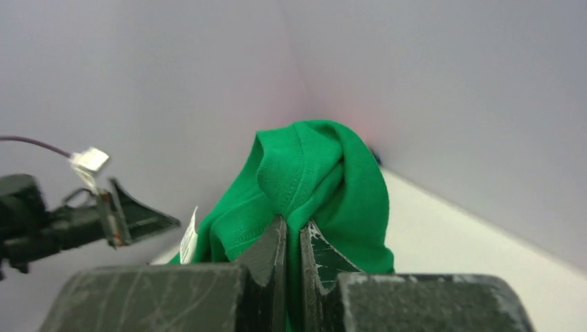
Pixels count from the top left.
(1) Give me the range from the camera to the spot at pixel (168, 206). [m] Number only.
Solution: 0.840
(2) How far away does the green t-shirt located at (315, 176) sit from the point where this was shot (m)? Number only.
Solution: 0.130
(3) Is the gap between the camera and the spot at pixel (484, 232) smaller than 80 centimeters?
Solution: yes
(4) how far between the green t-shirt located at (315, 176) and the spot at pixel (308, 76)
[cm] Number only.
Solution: 79.9
